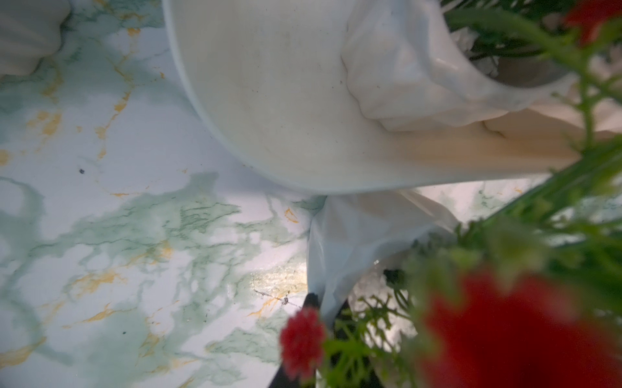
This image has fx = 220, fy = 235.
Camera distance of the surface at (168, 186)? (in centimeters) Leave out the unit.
13.6
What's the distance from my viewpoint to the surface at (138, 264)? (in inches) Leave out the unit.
5.5
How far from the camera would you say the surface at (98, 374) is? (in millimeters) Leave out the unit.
146
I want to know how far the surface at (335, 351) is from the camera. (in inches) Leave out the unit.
2.5
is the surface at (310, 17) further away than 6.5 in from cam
Nope.
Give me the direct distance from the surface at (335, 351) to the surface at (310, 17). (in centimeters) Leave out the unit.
15.6
